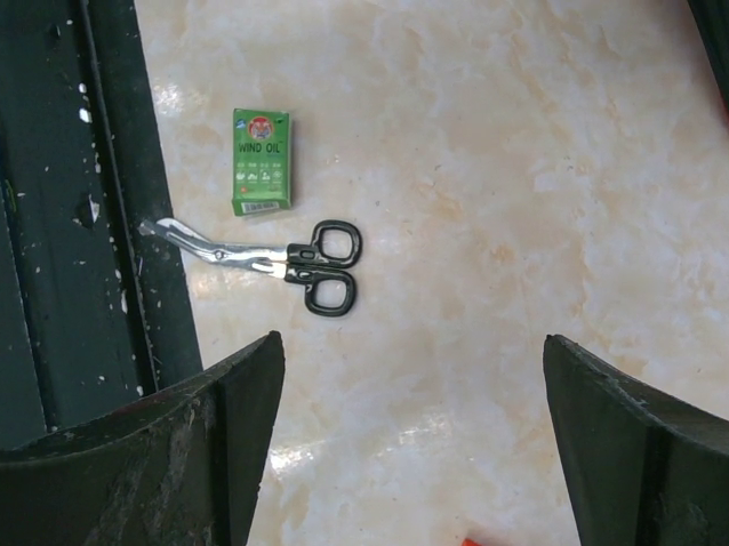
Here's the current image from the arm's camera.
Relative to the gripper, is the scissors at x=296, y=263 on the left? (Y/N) Y.
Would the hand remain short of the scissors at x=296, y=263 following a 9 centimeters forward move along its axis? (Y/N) Y.
